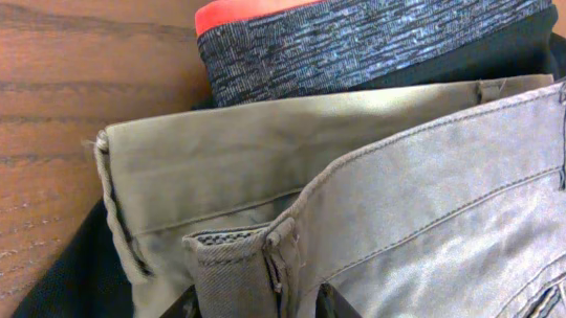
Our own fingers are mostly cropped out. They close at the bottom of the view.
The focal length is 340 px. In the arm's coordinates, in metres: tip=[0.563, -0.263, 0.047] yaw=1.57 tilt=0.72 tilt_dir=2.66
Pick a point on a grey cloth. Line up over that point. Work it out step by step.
Grey cloth: at (310, 50)
Where the gripper would land: (261, 311)
Error right in the image ≈ 0.023 m
Error up in the image ≈ 0.093 m
Image right, in the arm's axes = (cos(yaw), sin(yaw)) = (cos(1.57), sin(1.57)) = (0.001, 1.000)
Image up, in the arm's axes = (-sin(yaw), cos(yaw)) = (-1.000, 0.001)
Move = error right × image right + error up × image up = 0.023 × (0.001, 1.000) + 0.093 × (-1.000, 0.001) = (-0.093, 0.023) m
Target = tip + move = (0.563, -0.263) + (-0.093, 0.023) = (0.470, -0.240) m
Length of the move = √((-0.093)² + 0.023²) = 0.096 m
Lined up before the move (within 0.02 m)? 0.096 ≥ 0.02, so no
